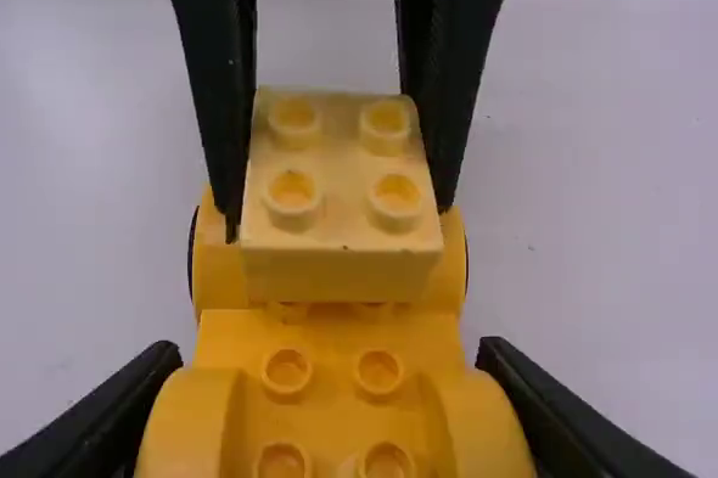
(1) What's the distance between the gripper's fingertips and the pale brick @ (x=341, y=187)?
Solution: approx 3.7 cm
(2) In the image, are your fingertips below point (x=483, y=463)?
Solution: no
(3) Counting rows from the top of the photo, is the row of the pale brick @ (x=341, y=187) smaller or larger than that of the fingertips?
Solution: smaller
